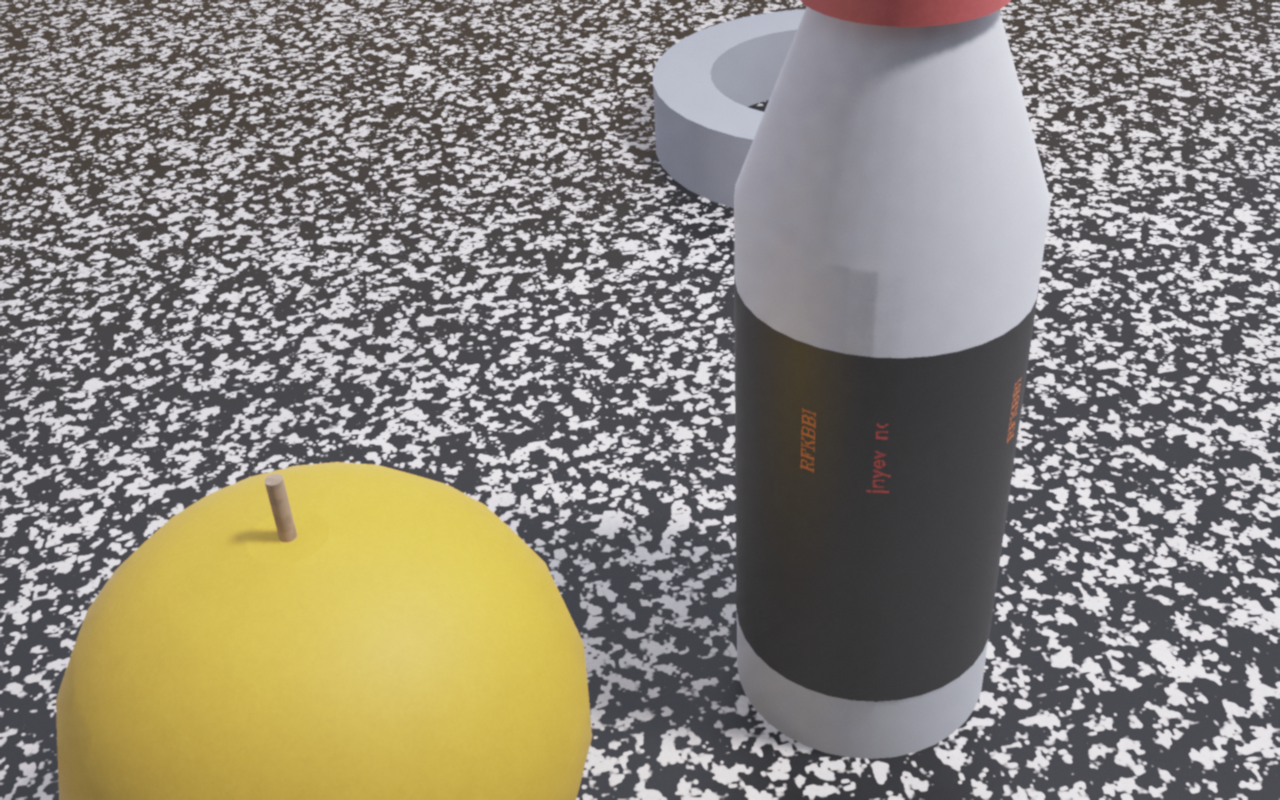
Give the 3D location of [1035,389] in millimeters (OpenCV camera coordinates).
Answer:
(97, -3, 338)

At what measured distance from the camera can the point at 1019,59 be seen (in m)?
0.505

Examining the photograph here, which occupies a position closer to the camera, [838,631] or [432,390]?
[838,631]

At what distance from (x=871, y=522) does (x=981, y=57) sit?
73 millimetres

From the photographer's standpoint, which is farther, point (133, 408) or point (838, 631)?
point (133, 408)

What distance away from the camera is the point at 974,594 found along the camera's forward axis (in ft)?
0.763

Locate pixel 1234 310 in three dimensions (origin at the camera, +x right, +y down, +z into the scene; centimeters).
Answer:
(15.6, -2.3, 36.2)

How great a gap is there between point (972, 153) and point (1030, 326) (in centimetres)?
3.5

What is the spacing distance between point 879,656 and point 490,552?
0.073 m

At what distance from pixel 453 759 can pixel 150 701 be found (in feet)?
0.131

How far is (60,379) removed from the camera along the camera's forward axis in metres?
0.361

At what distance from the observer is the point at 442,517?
0.662 feet

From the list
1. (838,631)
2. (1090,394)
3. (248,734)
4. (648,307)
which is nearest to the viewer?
(248,734)

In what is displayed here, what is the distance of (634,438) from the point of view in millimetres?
329

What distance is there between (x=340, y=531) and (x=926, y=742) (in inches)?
4.60

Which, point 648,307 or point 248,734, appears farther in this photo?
point 648,307

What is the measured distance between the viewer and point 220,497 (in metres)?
0.206

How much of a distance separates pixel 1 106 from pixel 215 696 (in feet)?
1.344

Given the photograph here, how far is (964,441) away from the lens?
0.686 ft

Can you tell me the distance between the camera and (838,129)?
0.615ft

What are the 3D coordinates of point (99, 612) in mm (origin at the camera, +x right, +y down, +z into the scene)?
(-77, 30, 196)

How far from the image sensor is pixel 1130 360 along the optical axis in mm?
346

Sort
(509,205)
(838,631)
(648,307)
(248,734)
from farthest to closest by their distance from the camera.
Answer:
(509,205) > (648,307) > (838,631) > (248,734)
